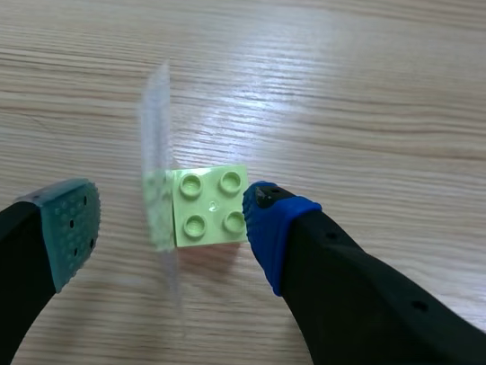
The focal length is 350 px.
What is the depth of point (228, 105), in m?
0.198
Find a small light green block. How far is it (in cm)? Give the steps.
Location: (207, 194)
Edges: (208, 167), (214, 243)
Size in the image = sqrt((214 - 208)^2 + (243 - 167)^2) = 76 px
True size: about 3.4 cm
Depth = focal length * true size / size in the image = 350 * 3.4 / 76 = 15.7 cm
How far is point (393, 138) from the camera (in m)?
0.202
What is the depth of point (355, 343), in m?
0.080
